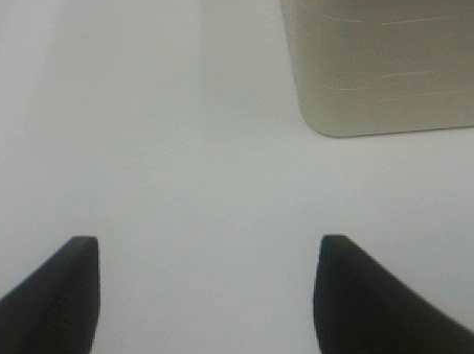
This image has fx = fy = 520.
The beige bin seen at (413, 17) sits 24 cm from the gripper's fingertips.
